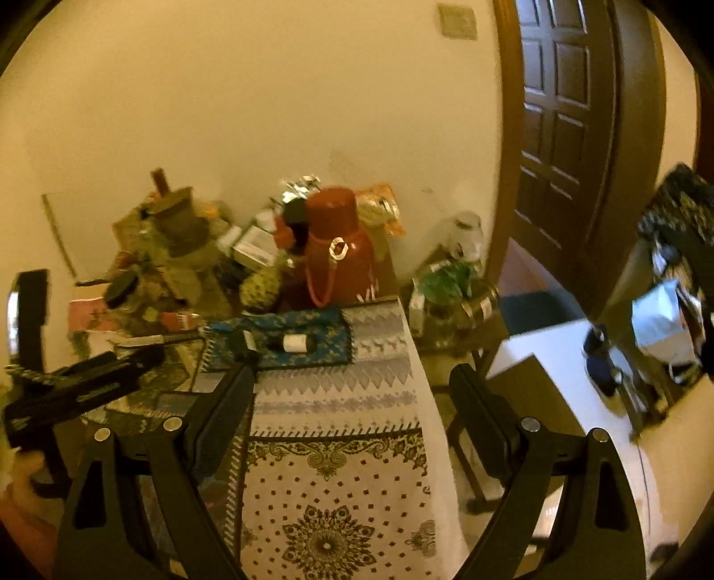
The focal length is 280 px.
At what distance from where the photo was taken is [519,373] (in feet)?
1.868

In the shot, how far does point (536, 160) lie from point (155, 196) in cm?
176.4

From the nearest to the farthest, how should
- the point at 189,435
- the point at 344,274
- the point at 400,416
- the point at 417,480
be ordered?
1. the point at 189,435
2. the point at 417,480
3. the point at 400,416
4. the point at 344,274

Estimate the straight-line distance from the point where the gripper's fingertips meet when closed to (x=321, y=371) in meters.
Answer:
0.258

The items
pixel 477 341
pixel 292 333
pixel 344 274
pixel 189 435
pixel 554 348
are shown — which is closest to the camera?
pixel 189 435

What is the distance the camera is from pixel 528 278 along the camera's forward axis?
1367 millimetres

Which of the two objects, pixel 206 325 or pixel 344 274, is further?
pixel 206 325

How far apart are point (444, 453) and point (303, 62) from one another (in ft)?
2.321

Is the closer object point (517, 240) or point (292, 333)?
point (292, 333)

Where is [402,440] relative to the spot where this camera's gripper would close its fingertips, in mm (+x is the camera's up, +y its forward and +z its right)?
(-132, 156, 61)

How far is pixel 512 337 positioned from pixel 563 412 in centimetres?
69.0

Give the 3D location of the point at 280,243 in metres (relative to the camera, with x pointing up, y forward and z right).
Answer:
(0.076, 0.392, -0.101)

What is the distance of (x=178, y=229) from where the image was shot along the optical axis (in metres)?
0.370

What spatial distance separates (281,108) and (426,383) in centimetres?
59.2

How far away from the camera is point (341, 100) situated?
47.8 centimetres

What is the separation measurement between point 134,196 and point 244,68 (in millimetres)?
471

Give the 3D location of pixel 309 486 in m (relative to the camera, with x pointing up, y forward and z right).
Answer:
(-0.219, 0.257, -0.045)

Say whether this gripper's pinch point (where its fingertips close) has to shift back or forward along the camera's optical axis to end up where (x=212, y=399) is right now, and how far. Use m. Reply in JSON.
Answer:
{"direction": "back", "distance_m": 0.044}

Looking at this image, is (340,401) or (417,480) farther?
(340,401)

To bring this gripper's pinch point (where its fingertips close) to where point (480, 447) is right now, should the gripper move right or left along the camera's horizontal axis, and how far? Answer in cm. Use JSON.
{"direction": "right", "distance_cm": 4.5}

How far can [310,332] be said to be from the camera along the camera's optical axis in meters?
0.412

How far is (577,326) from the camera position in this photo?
1045mm

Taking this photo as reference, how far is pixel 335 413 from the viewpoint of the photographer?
1.066ft

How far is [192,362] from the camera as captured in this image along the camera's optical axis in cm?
41.2

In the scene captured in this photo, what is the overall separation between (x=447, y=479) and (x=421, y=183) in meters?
0.614

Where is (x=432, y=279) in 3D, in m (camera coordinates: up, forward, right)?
(0.038, 0.646, 0.202)

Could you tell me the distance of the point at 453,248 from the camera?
69.1cm
